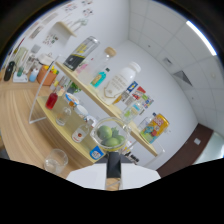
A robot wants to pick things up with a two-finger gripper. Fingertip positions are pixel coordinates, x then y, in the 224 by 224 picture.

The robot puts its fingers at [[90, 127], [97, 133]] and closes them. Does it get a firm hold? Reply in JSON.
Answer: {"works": false, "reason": "finger_hits_object"}

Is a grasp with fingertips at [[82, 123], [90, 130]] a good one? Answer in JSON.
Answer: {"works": true}

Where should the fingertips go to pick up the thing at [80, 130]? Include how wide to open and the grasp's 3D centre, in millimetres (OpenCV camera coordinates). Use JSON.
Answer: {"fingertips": [[80, 122], [91, 131]], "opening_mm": 45, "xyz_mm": [-83, 47, 270]}

